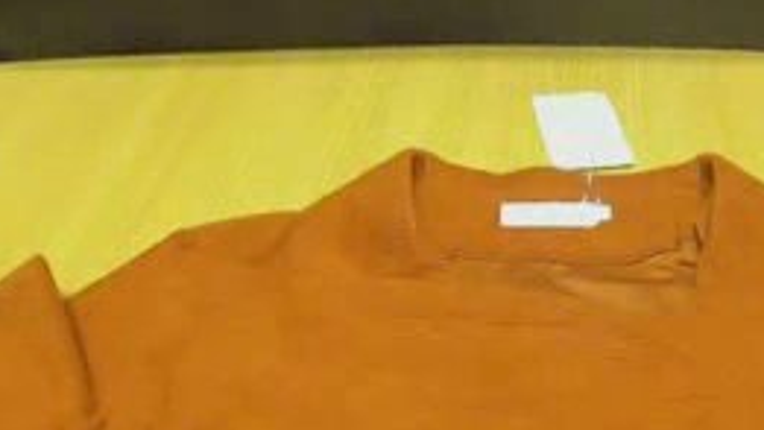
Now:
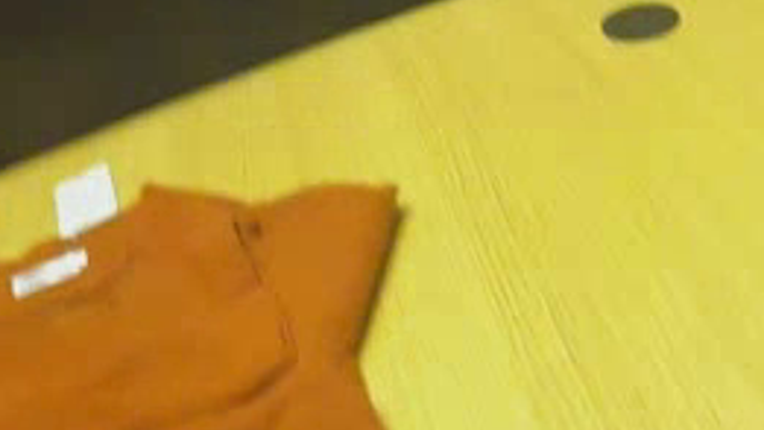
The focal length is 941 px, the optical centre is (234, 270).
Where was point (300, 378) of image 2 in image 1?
out of view
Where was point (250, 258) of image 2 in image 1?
out of view
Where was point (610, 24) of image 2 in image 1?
out of view
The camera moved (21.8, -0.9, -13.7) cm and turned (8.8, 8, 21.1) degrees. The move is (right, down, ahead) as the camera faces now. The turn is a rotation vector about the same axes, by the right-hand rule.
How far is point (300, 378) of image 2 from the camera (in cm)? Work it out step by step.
Same point in image 1: out of view, so can't triangulate
Depth by eye ≈ 43.8 cm
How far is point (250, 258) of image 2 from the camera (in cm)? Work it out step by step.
Same point in image 1: out of view, so can't triangulate
Depth by eye ≈ 54.1 cm
